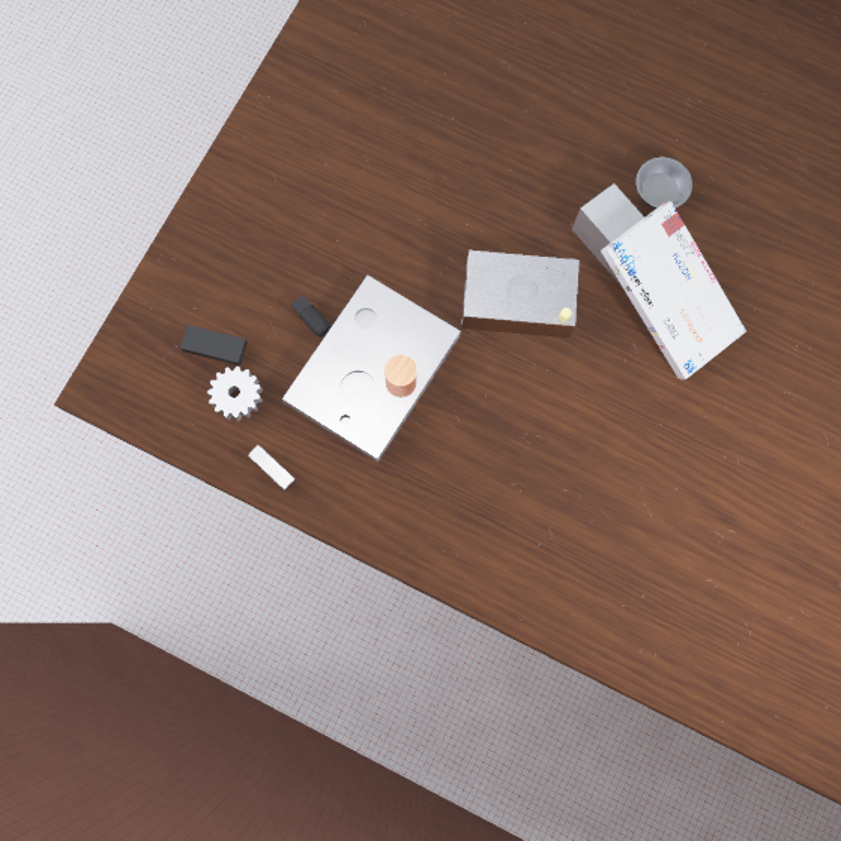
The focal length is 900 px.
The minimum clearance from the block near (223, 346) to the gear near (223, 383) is 0.6 centimeters.
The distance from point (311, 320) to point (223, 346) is 10.7 centimeters.
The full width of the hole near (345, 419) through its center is 1.3 centimeters.
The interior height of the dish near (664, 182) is 1.8 centimeters.
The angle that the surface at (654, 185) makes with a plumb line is 89°.
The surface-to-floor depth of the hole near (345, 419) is 1.7 centimeters.
